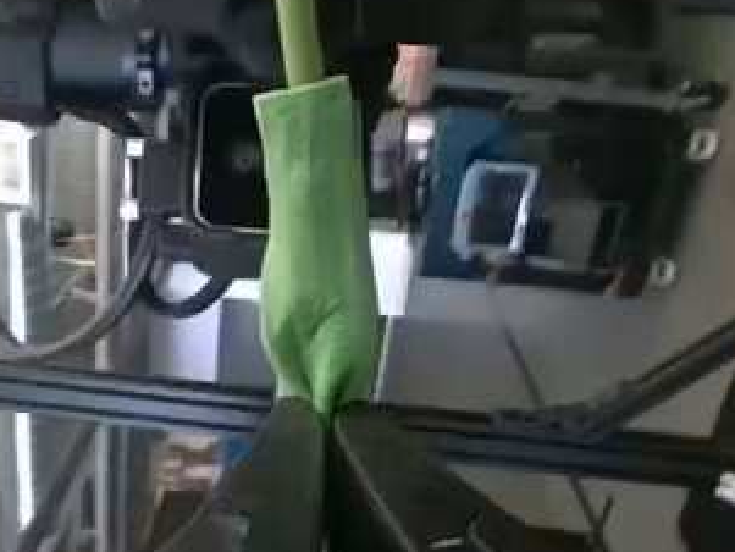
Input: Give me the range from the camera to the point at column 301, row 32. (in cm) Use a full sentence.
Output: From the lens, the point at column 301, row 32 is about 11.0 cm away.
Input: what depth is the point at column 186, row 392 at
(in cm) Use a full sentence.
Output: The estimated depth of the point at column 186, row 392 from the camera is 64.0 cm.
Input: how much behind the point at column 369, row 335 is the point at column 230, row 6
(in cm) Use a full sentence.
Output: The range offset of the point at column 230, row 6 beyond the point at column 369, row 335 is 5.7 cm.
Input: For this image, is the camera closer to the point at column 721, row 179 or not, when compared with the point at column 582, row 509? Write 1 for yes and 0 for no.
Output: 1
